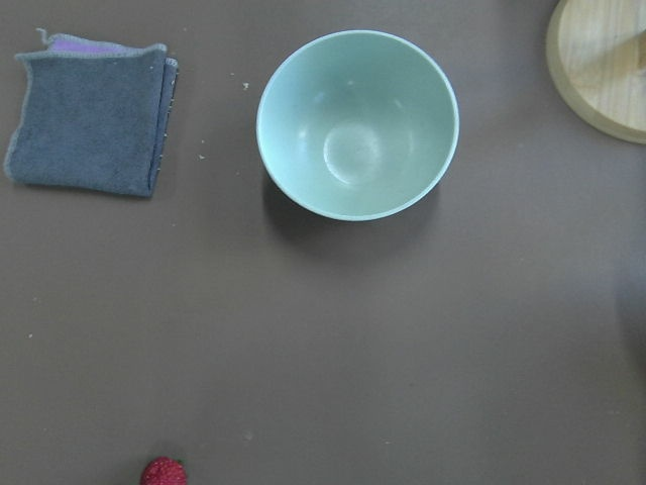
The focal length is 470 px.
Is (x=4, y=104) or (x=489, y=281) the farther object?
(x=4, y=104)

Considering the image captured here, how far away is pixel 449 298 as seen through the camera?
342 mm

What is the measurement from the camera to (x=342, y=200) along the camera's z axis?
341mm

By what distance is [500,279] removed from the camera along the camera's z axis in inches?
13.40

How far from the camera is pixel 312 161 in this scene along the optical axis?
35.2 cm

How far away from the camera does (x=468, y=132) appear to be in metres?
0.360

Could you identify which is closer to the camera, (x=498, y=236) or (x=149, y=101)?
(x=498, y=236)

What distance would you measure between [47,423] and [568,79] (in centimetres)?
47.3

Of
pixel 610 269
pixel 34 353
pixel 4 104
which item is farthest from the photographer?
pixel 4 104

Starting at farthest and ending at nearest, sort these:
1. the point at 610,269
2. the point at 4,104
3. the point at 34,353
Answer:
1. the point at 4,104
2. the point at 34,353
3. the point at 610,269

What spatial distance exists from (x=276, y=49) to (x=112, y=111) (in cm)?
14.3

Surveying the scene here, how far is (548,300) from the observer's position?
13.19 inches

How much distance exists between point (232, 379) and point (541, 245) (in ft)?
0.814

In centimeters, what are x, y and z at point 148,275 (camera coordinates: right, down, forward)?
(-13.7, 2.7, 36.6)

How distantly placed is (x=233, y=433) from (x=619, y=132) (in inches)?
14.20

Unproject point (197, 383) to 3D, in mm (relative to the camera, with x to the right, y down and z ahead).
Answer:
(-95, 107, 350)

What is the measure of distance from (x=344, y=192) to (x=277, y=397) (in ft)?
0.522

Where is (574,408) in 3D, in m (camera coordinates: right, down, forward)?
(0.173, 0.116, 0.322)

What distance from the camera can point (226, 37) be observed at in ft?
1.284

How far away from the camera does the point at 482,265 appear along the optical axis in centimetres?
34.3

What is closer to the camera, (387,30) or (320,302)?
(320,302)

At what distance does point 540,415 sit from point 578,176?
0.175m

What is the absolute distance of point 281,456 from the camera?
0.336 meters
